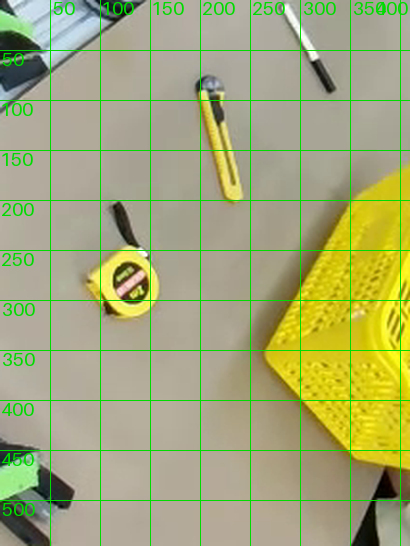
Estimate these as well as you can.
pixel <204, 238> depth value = 71.0 centimeters.
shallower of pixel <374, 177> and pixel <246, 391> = Pixel <246, 391>.
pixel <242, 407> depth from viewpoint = 69.5 centimeters.
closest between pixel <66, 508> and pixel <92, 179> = Pixel <66, 508>.
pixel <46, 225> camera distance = 60.2 centimeters.
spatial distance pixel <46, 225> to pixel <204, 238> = 17.6 centimeters.
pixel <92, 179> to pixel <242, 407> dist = 27.1 centimeters.
